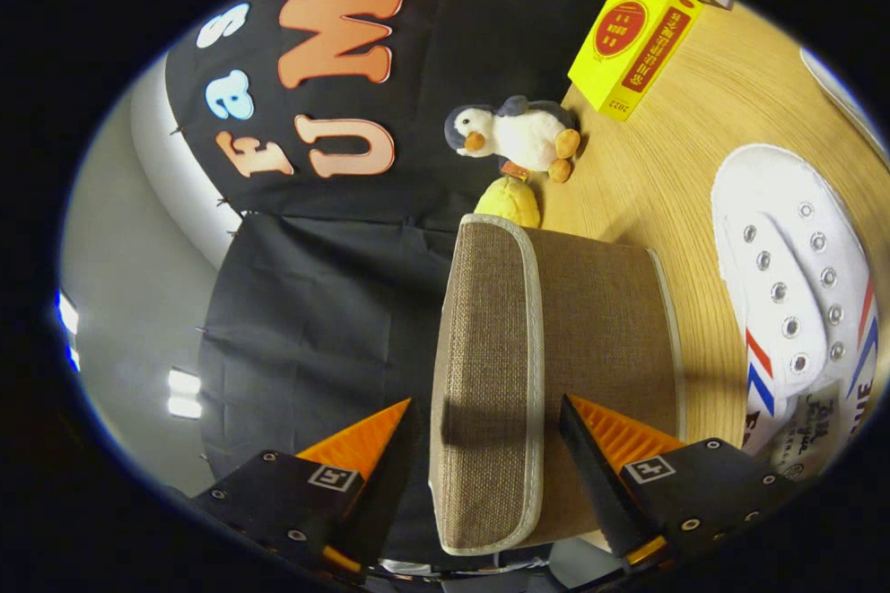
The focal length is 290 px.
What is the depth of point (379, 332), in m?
1.005
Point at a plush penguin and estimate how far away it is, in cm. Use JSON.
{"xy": [520, 135], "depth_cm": 38.7}
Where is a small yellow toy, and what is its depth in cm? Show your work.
Position in the image: (510, 201)
Endpoints: (484, 192), (537, 207)
Size in pixels = sqrt((537 - 484)^2 + (207 - 192)^2) = 55 px
Real size: about 10.0 cm
Distance from the camera = focal length * real size / size in pixels = 290 * 10.0 / 55 = 52.7 cm
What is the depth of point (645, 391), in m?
0.168
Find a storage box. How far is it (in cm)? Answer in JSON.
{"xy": [610, 333], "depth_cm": 18.3}
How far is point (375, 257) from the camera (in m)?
1.070
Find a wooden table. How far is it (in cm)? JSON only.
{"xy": [691, 153], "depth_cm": 18.3}
